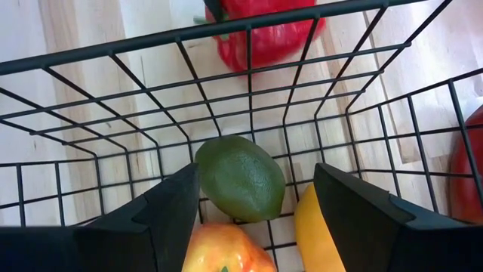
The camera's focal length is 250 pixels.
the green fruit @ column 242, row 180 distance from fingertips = 2.3 inches.
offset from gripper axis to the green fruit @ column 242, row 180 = 0.3 inches left and 1.2 inches down.
